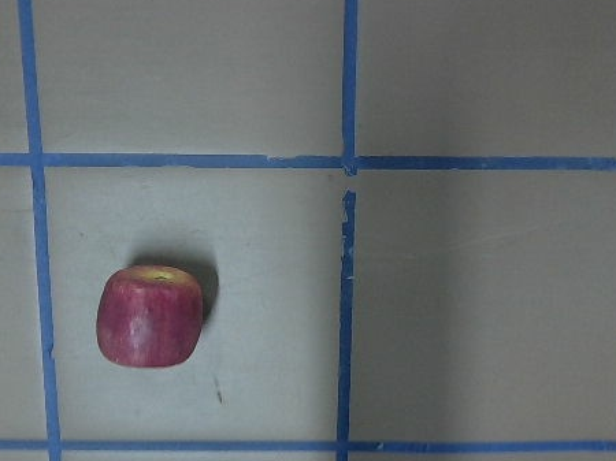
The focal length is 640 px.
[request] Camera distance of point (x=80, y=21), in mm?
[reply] It's about 464 millimetres away.
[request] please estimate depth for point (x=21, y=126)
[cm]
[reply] About 47.8 centimetres.
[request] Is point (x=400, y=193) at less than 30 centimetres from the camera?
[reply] nope
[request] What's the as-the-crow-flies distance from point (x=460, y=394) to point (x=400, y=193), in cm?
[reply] They're about 17.8 centimetres apart.
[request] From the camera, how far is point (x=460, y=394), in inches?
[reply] The camera is 20.9 inches from point (x=460, y=394).
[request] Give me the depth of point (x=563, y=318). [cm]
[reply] Somewhere near 52.0 centimetres.
